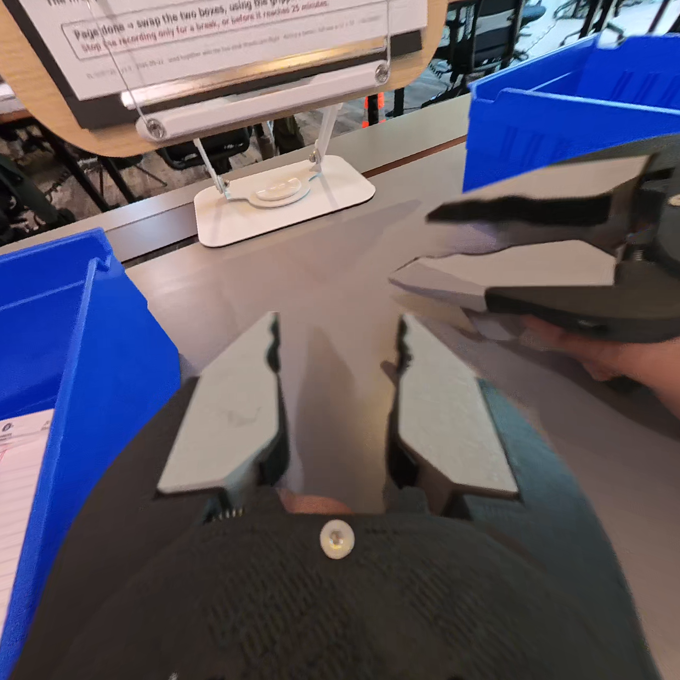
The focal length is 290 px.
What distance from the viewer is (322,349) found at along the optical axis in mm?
223

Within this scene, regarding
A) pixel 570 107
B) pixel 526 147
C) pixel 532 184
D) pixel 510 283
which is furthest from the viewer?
pixel 526 147

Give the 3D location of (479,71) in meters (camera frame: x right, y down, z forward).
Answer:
(1.114, -2.151, 2.281)

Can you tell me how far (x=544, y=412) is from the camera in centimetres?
17.4

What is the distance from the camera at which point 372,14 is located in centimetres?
23.1

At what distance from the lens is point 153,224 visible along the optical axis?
383 mm

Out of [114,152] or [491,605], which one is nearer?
[491,605]

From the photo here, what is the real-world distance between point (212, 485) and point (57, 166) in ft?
14.52

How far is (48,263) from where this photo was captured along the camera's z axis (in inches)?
6.55

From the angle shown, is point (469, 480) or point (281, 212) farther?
point (281, 212)

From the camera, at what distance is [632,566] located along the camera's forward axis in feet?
0.42

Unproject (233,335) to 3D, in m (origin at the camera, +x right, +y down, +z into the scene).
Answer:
(-0.091, -0.004, 0.242)

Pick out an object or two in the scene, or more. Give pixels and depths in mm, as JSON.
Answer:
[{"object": "blue bin", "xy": [110, 368], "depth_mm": 127}, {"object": "grey bench", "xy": [294, 279], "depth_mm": 278}, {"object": "lined notepad", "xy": [18, 489], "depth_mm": 173}]

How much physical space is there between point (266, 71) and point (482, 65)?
3.11m

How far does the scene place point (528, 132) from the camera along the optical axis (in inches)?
9.46

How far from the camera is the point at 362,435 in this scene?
17.8cm

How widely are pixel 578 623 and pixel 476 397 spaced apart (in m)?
0.05

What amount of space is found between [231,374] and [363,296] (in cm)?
17.7
